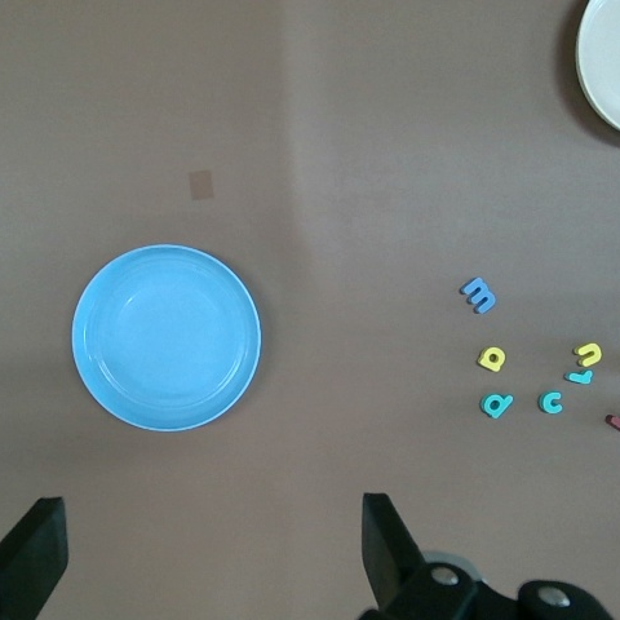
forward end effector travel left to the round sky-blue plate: 38.2 centimeters.
